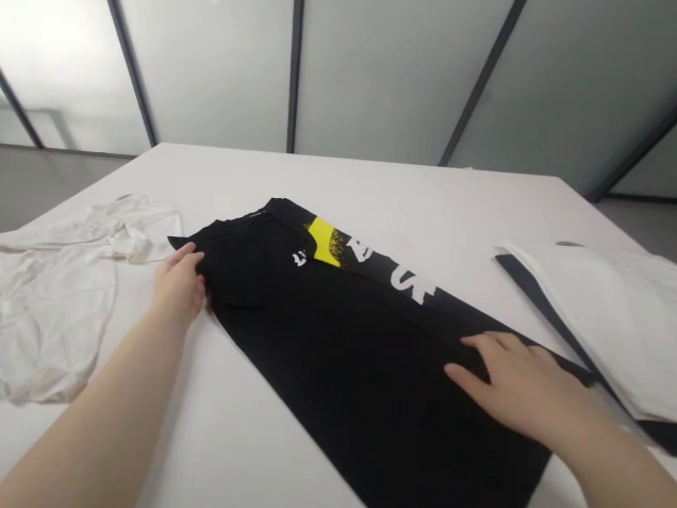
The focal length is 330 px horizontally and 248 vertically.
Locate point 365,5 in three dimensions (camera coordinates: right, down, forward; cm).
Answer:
(14.0, -157.1, 135.1)

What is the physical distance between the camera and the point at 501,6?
1.384 m

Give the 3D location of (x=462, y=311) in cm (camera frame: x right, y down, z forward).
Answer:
(17.6, 10.4, 55.8)

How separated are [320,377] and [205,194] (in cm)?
55.4

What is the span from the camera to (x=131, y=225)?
595 millimetres

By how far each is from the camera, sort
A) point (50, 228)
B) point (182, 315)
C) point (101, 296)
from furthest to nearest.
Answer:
point (50, 228), point (101, 296), point (182, 315)

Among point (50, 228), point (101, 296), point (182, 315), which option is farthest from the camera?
point (50, 228)

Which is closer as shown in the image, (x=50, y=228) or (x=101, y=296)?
(x=101, y=296)

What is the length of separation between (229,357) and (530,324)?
425mm

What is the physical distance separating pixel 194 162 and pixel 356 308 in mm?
714

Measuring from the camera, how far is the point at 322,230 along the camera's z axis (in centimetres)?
67.3

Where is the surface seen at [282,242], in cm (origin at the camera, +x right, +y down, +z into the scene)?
(-11.0, -3.1, 62.7)

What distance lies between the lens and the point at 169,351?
39.8 centimetres

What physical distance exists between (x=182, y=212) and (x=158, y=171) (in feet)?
0.864

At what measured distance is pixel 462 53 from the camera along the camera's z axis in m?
1.583

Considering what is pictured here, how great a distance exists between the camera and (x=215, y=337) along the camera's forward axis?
45.9cm

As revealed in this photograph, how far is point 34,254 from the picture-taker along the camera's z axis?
517 millimetres

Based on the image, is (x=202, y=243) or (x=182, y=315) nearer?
(x=182, y=315)

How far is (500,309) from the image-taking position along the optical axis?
573 mm

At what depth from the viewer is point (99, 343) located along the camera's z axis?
1.409 feet

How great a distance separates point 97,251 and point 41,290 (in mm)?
106

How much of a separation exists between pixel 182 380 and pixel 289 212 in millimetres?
440
